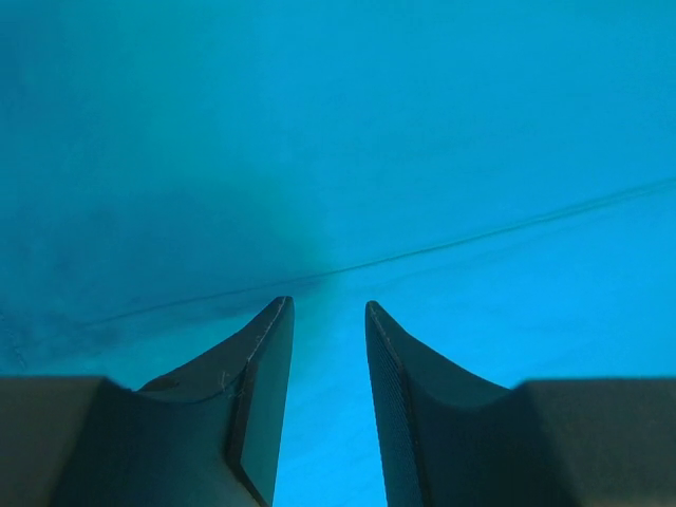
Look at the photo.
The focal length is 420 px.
[request] How far does the teal shirt at pixel (370, 127) lie from the point of view of this shot? Answer in inches.
[reply] 5.8in
[request] How far does pixel (53, 49) lie from the point of view of this shot? Answer in inches.
[reply] 4.4in
[request] How far does pixel (248, 182) lie from the point of view of this shot? Answer in inches.
[reply] 5.6in
